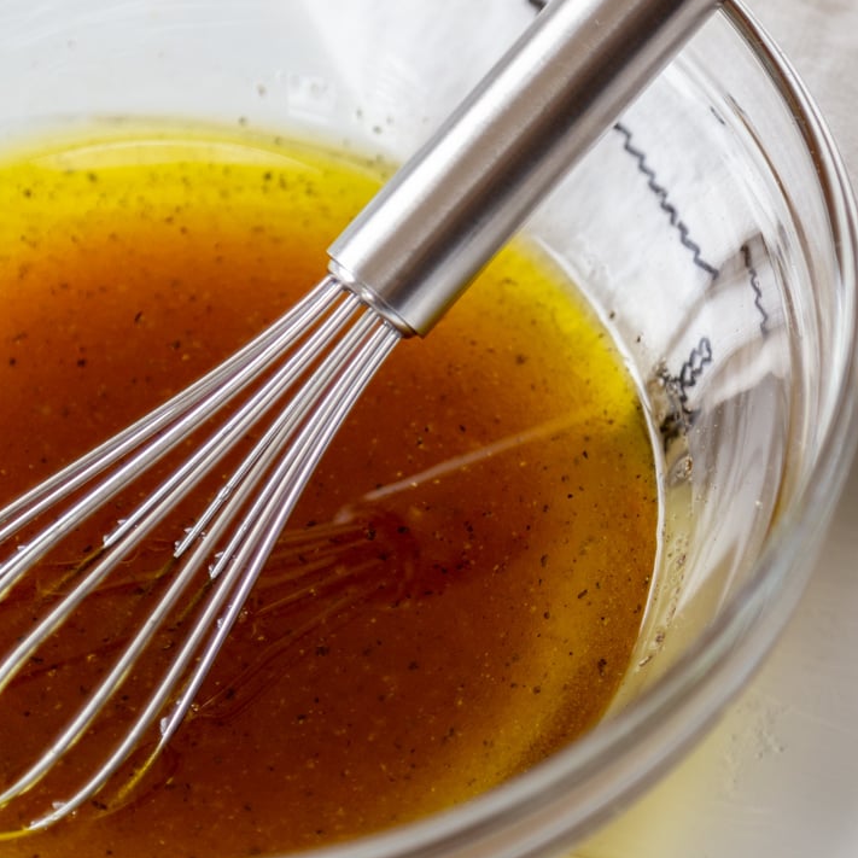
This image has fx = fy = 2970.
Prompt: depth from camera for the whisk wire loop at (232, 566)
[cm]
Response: approximately 48 cm

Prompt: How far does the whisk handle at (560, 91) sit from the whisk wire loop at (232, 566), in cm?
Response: approximately 10 cm

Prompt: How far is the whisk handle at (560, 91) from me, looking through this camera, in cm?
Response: approximately 44 cm

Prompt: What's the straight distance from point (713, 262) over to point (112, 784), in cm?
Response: approximately 14 cm

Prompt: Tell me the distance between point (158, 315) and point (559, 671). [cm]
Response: approximately 10 cm

